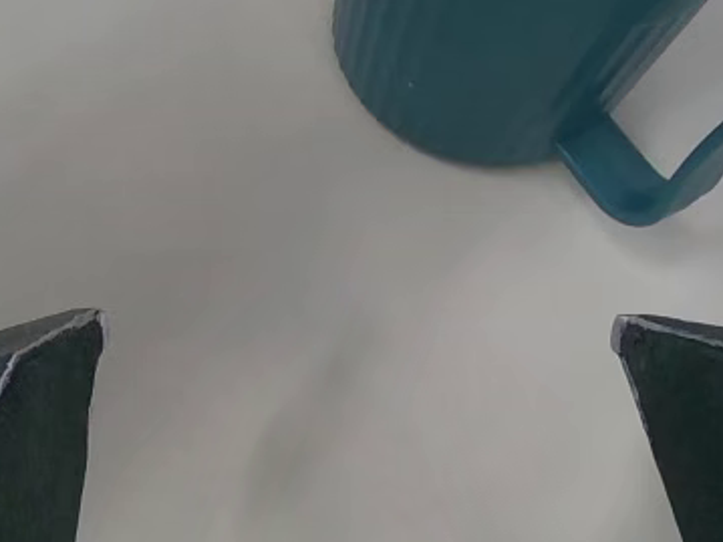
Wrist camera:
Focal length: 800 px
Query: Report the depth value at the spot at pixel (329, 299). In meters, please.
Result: That's 0.173 meters.
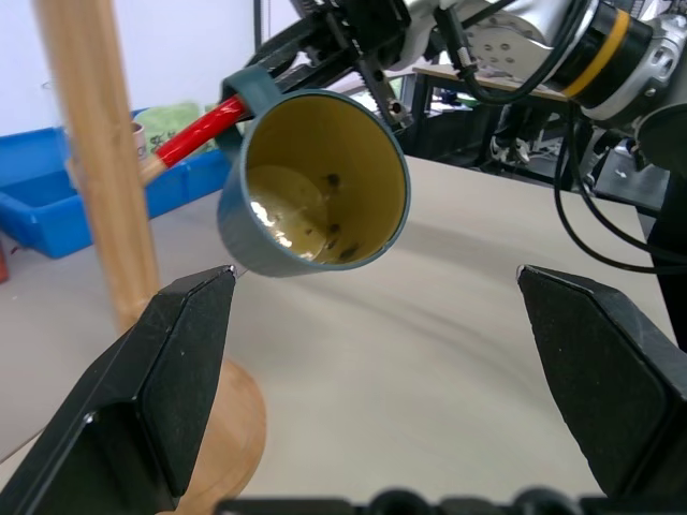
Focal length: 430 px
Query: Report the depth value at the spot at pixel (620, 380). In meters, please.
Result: That's 0.067 meters.
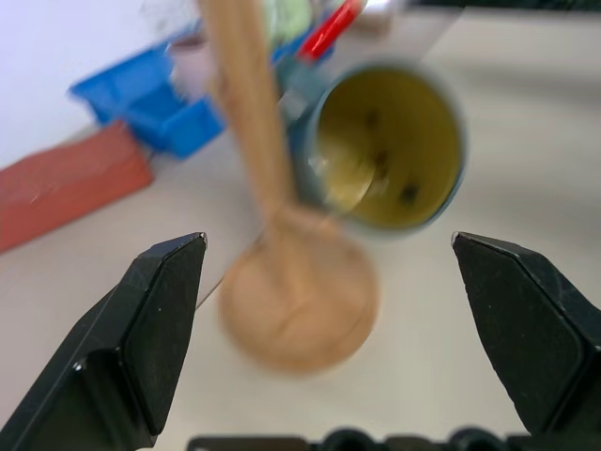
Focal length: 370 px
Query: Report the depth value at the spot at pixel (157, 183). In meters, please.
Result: That's 0.462 meters.
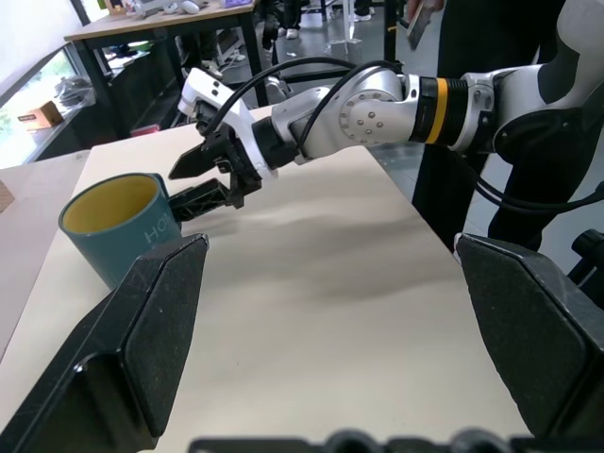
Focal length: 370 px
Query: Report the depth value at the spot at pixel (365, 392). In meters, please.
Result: That's 0.248 meters.
